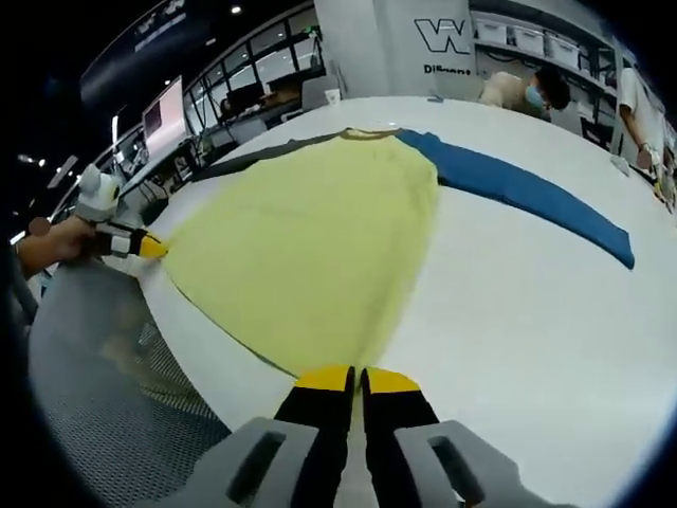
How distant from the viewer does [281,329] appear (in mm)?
151

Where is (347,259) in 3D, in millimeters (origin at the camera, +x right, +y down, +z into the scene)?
(-2, -4, 184)

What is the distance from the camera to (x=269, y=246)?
0.216m

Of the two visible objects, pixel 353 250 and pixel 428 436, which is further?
pixel 353 250

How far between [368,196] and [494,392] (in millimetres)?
220

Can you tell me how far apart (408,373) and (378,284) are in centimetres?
6.8

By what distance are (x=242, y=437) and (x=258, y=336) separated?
10.8 cm

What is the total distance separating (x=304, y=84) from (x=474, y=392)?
2.703 meters

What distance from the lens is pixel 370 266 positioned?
0.573 feet

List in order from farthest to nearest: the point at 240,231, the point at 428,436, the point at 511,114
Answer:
the point at 511,114 > the point at 240,231 > the point at 428,436

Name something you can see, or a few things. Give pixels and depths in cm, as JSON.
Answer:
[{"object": "blue sleeve", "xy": [529, 196], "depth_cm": 19.9}]

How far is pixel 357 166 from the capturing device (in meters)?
0.299

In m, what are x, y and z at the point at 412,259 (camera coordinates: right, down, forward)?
(0.049, -0.004, 0.171)

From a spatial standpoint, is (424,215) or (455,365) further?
(424,215)

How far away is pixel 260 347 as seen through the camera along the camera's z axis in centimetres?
14.4

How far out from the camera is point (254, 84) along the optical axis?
2.079 metres

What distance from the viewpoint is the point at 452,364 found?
113 mm

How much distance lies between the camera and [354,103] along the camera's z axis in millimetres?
808
